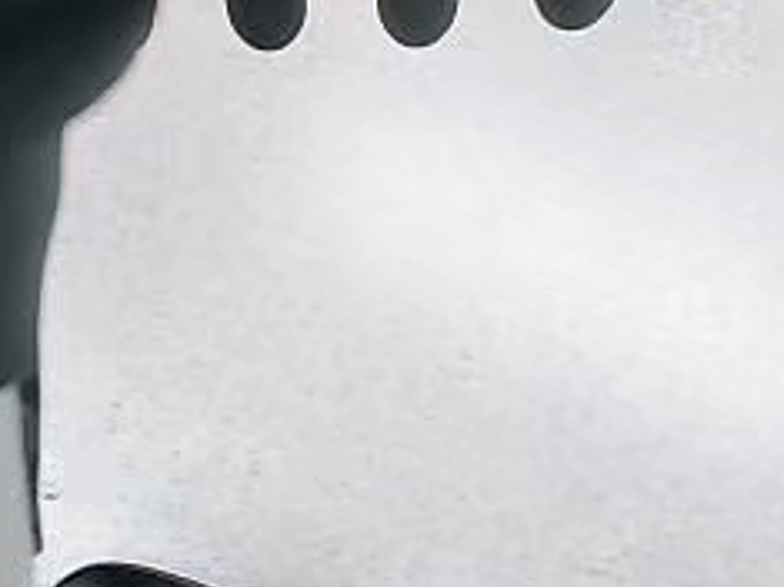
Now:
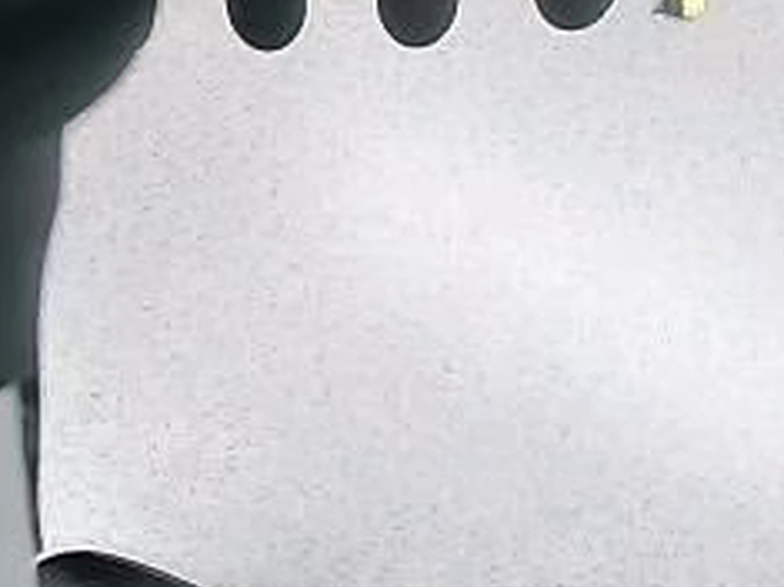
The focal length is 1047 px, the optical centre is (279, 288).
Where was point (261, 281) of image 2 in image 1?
[274, 279]
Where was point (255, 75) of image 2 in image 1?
[258, 73]
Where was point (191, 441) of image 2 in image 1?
[212, 446]
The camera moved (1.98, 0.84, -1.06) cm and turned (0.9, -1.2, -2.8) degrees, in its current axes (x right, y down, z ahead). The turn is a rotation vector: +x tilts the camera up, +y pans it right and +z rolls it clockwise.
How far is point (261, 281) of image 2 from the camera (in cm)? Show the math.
Match in image 1: (274, 279)
Lens distortion: small
Without the rotation = (274, 279) rotated by (-0.9, 1.2, 2.8) degrees = (296, 296)
Shift in x = 296 - 261 = 35 px
Pixels from centre = 296 - 279 = 17 px
Depth = (focal length * move right - pixels from centre * move ahead) / shift = (1047 * 1.98 - 17 * (-1.06)) / 35 = (2073.06 - (-18.02)) / 35 = 2091.08 / 35 = 59.7 cm
